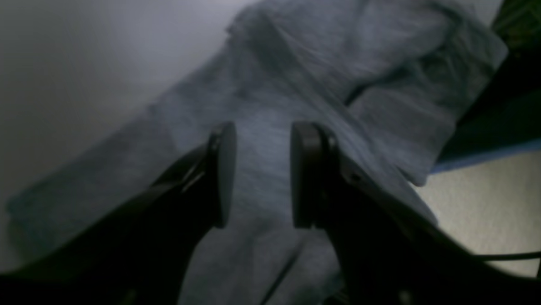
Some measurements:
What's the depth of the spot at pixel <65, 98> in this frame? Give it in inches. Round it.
7 inches
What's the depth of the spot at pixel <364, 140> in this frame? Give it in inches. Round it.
9 inches
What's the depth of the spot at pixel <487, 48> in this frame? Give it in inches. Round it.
12 inches
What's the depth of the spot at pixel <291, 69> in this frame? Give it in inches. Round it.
9 inches
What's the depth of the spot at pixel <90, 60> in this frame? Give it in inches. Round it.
8 inches
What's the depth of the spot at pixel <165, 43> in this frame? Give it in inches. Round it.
8 inches
